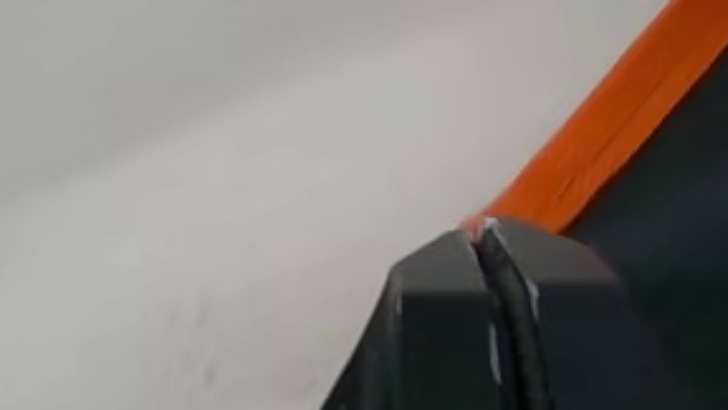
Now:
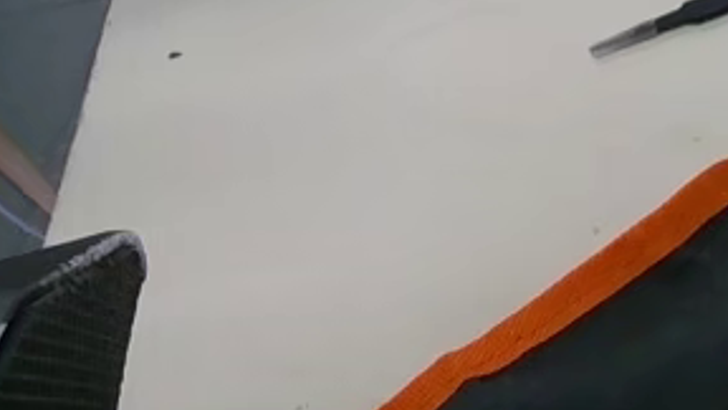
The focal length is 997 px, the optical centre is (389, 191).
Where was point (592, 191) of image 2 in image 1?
out of view
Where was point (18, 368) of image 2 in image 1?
on the gripper
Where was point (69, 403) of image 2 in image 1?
on the gripper
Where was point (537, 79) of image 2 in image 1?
out of view
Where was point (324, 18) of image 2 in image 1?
out of view
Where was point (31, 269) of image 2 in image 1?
on the gripper
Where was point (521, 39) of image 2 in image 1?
out of view
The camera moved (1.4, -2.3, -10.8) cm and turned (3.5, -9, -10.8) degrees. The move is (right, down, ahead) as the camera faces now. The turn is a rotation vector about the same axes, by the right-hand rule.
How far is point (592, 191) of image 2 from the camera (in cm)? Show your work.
In image 1: out of view, so can't triangulate
Depth ≈ 28.0 cm
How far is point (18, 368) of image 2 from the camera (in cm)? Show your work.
In image 1: it moves with the camera, so can't triangulate
Depth ≈ 7.0 cm
